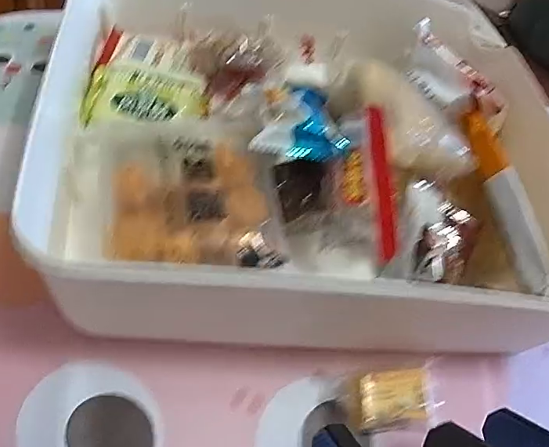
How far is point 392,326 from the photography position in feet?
0.684

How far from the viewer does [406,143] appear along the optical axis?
0.248 meters

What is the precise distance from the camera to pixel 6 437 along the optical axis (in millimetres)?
174

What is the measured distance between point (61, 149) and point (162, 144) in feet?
0.160

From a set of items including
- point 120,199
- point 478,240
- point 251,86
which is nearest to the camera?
point 120,199

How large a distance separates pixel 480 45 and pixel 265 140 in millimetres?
241

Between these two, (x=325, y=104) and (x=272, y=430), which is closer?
(x=272, y=430)

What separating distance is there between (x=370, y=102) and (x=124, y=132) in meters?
0.135

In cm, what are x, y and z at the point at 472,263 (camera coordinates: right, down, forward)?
(12.0, 1.9, 27.0)

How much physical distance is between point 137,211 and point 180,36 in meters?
0.184

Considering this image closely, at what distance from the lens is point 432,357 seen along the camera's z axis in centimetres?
26.5

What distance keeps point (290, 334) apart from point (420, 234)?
0.099 metres

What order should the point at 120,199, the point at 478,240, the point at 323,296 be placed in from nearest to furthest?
1. the point at 323,296
2. the point at 120,199
3. the point at 478,240

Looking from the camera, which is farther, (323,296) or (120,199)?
(120,199)

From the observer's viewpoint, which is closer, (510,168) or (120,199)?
(120,199)

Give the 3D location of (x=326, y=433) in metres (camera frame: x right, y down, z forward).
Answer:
(0.015, 0.050, 0.110)

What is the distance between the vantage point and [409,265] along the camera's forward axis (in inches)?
10.14

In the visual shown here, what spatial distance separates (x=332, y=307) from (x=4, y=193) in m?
0.187

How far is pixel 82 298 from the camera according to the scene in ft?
0.534

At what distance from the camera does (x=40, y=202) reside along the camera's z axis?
0.160 metres

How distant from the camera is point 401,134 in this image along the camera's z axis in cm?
24.7

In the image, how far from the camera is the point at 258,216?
8.89 inches

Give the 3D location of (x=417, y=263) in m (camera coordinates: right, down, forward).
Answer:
(0.079, 0.019, 0.256)
